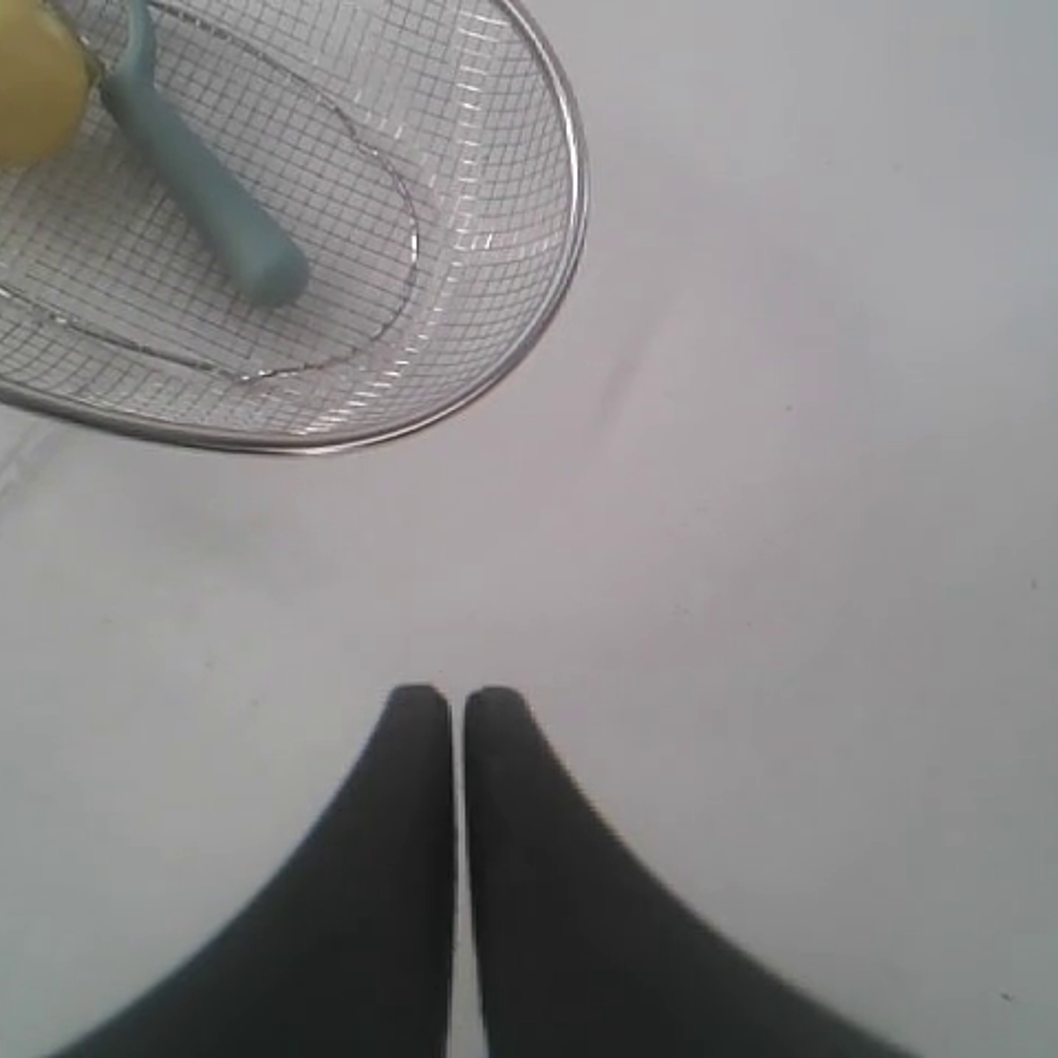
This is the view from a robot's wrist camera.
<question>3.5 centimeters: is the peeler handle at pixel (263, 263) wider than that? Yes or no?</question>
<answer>No.</answer>
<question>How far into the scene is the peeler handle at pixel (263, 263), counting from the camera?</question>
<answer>~36.4 centimeters.</answer>
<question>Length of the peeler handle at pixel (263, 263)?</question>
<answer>~10.3 centimeters.</answer>
